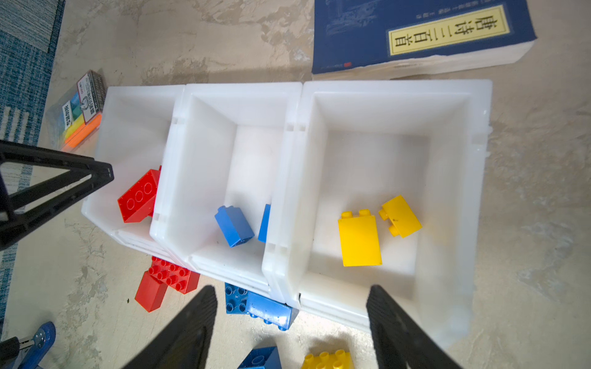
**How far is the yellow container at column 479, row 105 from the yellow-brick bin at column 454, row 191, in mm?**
51

